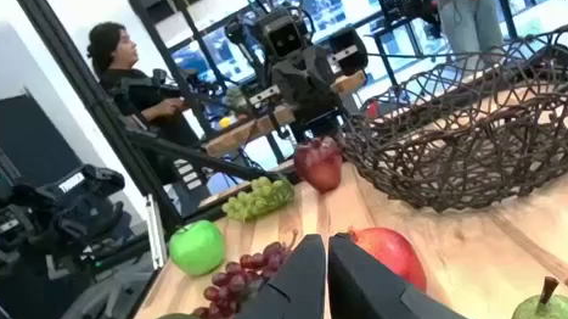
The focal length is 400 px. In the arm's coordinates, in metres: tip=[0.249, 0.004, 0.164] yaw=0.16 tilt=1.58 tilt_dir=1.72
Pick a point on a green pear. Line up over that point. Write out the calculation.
Green pear: at (546, 313)
Where the gripper would land: below the image
Error right in the image ~ 0.072 m
Error up in the image ~ 0.064 m
Image right, in the arm's axes = (cos(yaw), sin(yaw)) = (cos(0.16), sin(0.16)) = (0.987, 0.159)
Image up, in the arm's axes = (-sin(yaw), cos(yaw)) = (-0.159, 0.987)
Move = error right * image right + error up * image up = 0.072 * (0.987, 0.159) + 0.064 * (-0.159, 0.987) = (0.061, 0.075) m
New position = tip + move = (0.249, 0.004) + (0.061, 0.075) = (0.310, 0.079) m
Length of the move = sqrt(0.061**2 + 0.075**2) = 0.097 m
Lined up to begin with (within 0.02 m)? 0.097 >= 0.02, so no
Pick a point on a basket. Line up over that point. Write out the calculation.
Basket: at (476, 130)
Where the gripper would land: below the image
Error right in the image ~ 0.133 m
Error up in the image ~ 0.263 m
Image right, in the arm's axes = (cos(yaw), sin(yaw)) = (cos(0.16), sin(0.16)) = (0.987, 0.159)
Image up, in the arm's axes = (-sin(yaw), cos(yaw)) = (-0.159, 0.987)
Move = error right * image right + error up * image up = 0.133 * (0.987, 0.159) + 0.263 * (-0.159, 0.987) = (0.089, 0.281) m
New position = tip + move = (0.249, 0.004) + (0.089, 0.281) = (0.338, 0.285) m
Length of the move = sqrt(0.089**2 + 0.281**2) = 0.295 m
Lined up to begin with (within 0.02 m)? 0.295 >= 0.02, so no
